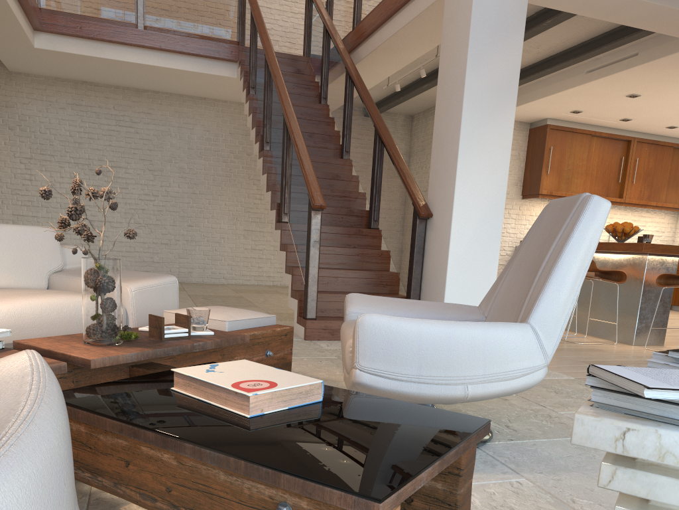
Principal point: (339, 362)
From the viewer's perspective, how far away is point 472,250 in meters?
4.46

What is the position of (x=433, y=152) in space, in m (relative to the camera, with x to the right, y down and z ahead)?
(0.75, -1.68, 4.62)

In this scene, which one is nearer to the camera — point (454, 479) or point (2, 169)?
point (454, 479)

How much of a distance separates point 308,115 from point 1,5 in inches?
127

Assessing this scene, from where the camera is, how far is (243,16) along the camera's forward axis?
755cm

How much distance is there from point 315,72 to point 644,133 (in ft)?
18.1

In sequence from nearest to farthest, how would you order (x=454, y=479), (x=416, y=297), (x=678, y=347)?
1. (x=454, y=479)
2. (x=416, y=297)
3. (x=678, y=347)

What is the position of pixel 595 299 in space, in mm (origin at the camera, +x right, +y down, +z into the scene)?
(2571, -632, 5799)

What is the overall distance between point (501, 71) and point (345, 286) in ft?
6.69

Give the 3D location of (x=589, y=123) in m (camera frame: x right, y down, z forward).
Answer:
(3.84, -3.68, 8.88)

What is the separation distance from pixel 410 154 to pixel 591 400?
9924 millimetres

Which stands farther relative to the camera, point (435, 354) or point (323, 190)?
point (323, 190)

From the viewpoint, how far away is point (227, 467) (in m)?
1.13

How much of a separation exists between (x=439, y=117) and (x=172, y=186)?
18.9 ft

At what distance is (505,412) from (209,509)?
196 centimetres

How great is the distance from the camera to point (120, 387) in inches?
60.7

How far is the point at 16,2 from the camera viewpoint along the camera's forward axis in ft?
19.7

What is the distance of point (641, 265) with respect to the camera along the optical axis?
17.3ft

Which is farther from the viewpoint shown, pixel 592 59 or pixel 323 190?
pixel 592 59

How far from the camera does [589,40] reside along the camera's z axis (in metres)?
6.13

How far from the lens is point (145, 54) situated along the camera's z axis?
738 cm

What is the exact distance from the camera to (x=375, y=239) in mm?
5613

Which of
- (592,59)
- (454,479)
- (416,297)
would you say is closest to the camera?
(454,479)
